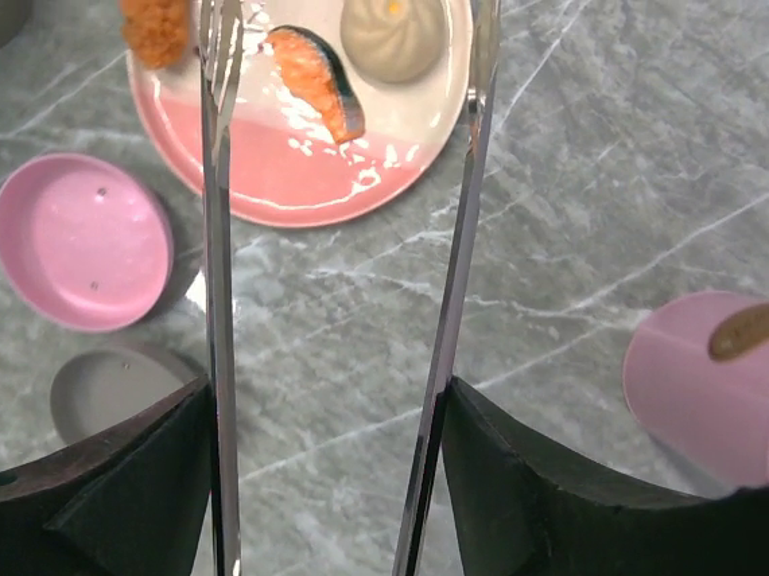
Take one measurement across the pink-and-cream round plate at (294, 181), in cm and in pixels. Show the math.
True span ≈ 13.9 cm
Edges: (235, 113), (459, 113)
Apparent span = 459 − 235 = 224 px
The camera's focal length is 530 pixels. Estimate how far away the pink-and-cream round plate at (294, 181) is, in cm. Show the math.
Depth = focal length × true span ÷ apparent span = 530 × 13.9 ÷ 224 = 32.9 cm
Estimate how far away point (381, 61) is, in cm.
29.8
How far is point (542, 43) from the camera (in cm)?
31.8
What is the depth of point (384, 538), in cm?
37.3
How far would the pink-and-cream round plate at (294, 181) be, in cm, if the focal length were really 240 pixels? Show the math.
Depth = focal length × true span ÷ apparent span = 240 × 13.9 ÷ 224 = 14.9 cm
